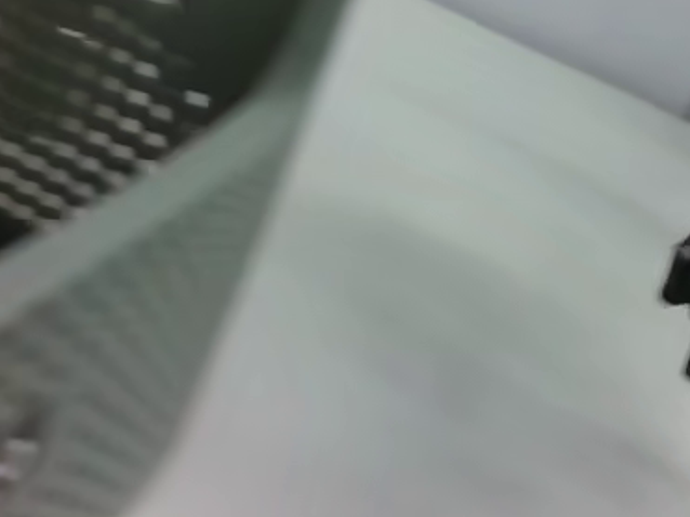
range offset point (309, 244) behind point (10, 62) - 0.133 m
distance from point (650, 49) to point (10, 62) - 0.570 m
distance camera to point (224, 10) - 0.345 m
